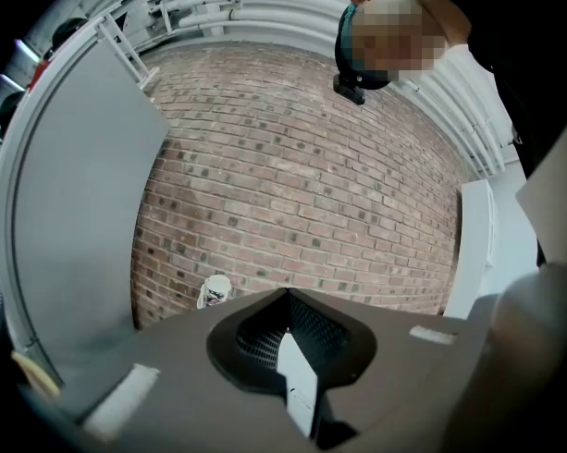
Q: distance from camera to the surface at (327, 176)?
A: 58.3 cm.
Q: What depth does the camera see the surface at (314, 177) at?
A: 57.7 cm.
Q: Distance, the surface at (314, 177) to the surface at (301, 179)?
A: 6.3 cm.
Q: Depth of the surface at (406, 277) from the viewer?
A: 63.7 cm.
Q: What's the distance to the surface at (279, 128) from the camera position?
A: 56.1 cm.
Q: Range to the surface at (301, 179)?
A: 57.0 cm.
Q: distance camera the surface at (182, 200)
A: 51.8 cm.
